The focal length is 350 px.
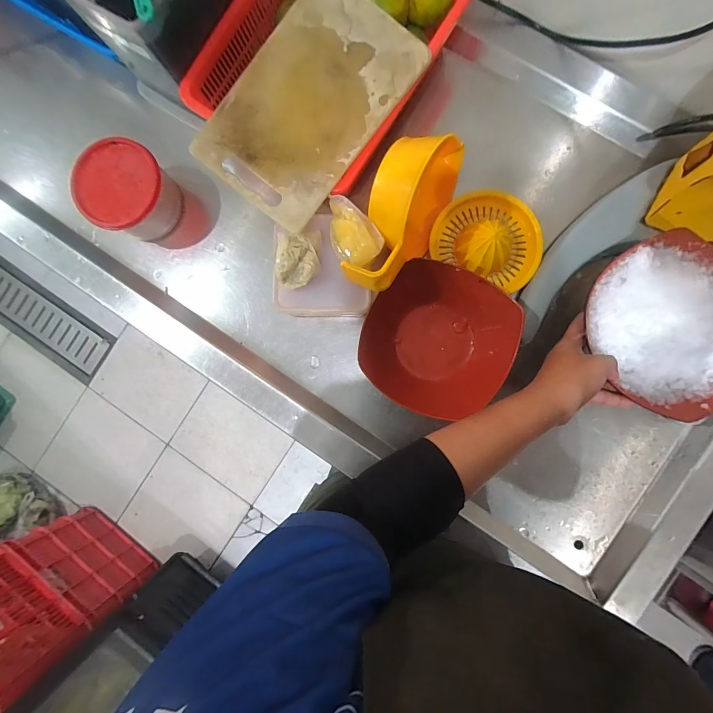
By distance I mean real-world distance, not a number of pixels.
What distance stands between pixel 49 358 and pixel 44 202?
1385 millimetres

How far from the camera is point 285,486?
1417mm

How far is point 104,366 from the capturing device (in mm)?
1570

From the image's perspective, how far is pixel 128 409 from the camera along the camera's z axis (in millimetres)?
1494

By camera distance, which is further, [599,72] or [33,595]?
[33,595]

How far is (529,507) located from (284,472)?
1133 mm

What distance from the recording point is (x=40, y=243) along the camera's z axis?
496 millimetres

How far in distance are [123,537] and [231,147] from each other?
1.72 meters

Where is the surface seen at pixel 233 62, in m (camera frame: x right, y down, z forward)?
(-0.149, -0.357, 0.428)

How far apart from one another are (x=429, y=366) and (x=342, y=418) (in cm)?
13.3

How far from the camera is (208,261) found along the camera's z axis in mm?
499

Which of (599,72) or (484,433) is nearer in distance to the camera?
(484,433)

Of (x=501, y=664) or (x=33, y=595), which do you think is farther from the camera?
(x=33, y=595)

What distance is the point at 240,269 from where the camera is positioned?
0.49 metres

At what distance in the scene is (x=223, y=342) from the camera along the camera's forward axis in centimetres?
48.0

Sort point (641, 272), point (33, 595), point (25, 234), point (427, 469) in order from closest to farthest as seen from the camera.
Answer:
1. point (427, 469)
2. point (641, 272)
3. point (25, 234)
4. point (33, 595)

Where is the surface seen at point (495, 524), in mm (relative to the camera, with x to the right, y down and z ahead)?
(177, 213, 448)

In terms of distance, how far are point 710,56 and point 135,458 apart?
191.4 cm

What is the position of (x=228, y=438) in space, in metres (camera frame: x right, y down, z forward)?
(-0.520, 0.333, 1.431)

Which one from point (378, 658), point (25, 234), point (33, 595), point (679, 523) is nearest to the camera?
point (378, 658)

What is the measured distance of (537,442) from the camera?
45.2cm

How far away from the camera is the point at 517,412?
0.32 metres

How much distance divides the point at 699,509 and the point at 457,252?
0.41m
